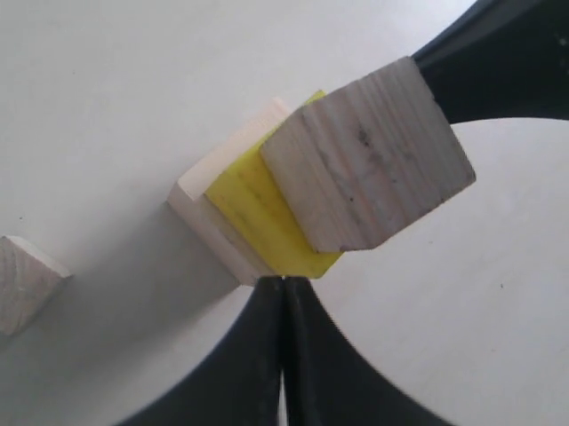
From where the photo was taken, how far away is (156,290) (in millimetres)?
291

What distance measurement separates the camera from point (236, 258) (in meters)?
0.251

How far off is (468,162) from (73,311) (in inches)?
9.62

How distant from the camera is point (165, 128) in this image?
308 millimetres

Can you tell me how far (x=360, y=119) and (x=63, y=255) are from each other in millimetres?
221

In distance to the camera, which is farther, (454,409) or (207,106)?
(454,409)

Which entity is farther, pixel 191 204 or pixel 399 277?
pixel 399 277

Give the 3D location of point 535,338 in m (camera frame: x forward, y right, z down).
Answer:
(0.384, 0.220, 0.127)

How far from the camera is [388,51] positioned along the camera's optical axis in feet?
1.235

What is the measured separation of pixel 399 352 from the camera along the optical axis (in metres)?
0.341

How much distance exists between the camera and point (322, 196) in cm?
14.7

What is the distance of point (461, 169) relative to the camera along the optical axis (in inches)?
5.84

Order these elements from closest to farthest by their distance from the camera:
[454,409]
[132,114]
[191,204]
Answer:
[191,204], [132,114], [454,409]

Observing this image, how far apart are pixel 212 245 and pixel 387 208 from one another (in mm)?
171

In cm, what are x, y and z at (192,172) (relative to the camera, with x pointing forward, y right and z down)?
(23.1, -4.8, -1.1)

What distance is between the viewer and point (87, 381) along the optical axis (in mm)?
271

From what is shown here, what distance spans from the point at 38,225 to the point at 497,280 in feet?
1.171

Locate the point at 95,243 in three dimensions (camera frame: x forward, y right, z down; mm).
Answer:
(283, -120, 32)

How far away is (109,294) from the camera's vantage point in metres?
0.282

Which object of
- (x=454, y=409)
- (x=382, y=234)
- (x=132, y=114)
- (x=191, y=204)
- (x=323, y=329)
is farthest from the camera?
(x=454, y=409)

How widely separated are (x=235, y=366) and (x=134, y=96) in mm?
266

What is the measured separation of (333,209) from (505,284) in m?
0.305

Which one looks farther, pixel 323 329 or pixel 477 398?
pixel 477 398
